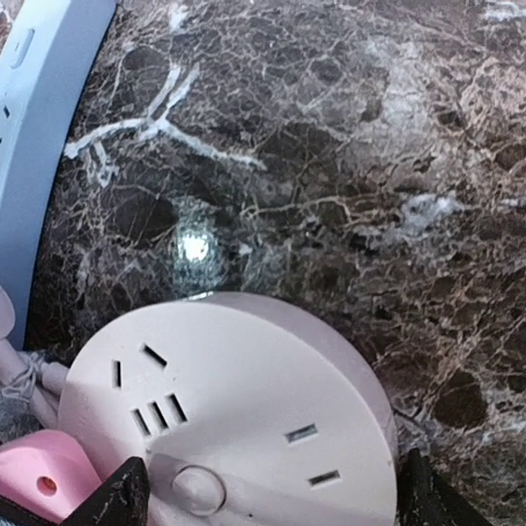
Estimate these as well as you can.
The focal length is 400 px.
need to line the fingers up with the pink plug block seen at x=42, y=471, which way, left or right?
For the pink plug block seen at x=42, y=471, it's left.
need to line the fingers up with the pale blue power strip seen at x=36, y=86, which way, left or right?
For the pale blue power strip seen at x=36, y=86, it's left.
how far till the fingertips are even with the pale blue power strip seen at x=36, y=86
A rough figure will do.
That'd be 0.08 m.
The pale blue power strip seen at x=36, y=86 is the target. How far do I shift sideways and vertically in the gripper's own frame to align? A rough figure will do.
In the gripper's frame, pointing the fingers straight at the pale blue power strip seen at x=36, y=86 calls for a shift of 0.09 m to the left and 0.10 m up.
